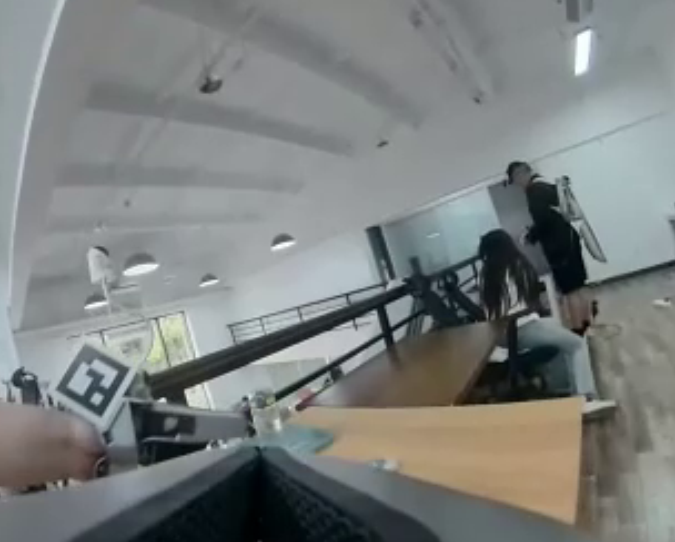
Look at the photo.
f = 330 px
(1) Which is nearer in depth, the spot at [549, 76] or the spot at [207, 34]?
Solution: The spot at [207, 34]
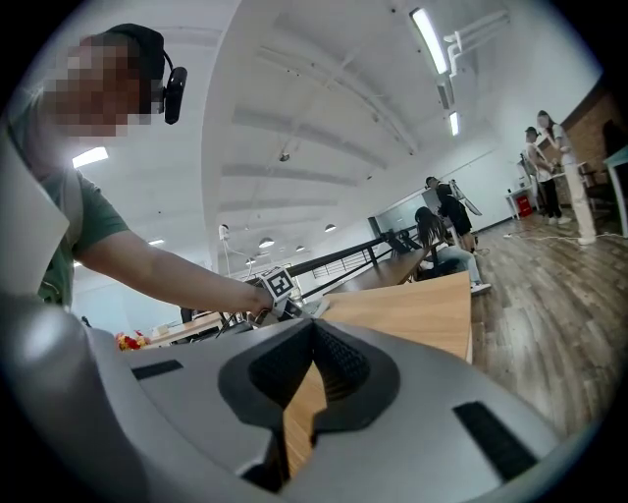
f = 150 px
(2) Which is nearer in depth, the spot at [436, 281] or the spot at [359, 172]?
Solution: The spot at [436, 281]
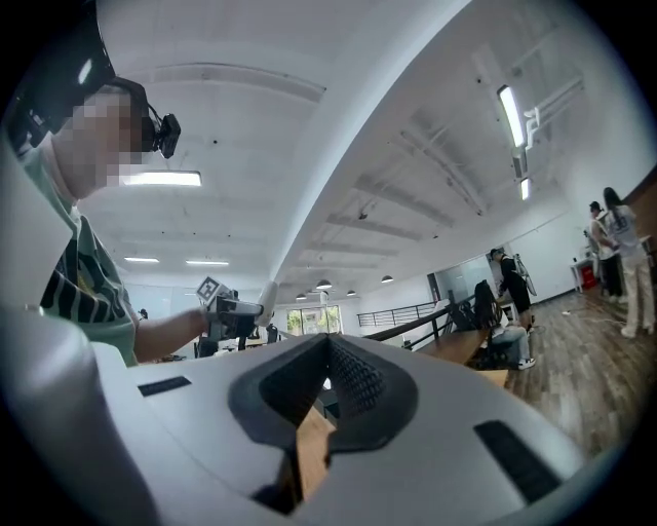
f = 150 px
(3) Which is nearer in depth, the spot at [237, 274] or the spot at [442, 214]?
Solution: The spot at [442, 214]
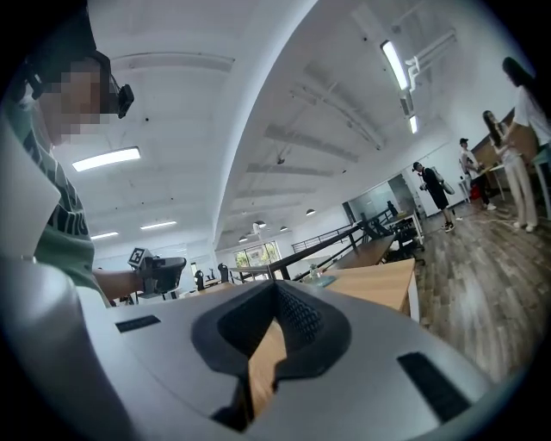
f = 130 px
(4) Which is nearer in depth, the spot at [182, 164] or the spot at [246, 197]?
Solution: The spot at [182, 164]
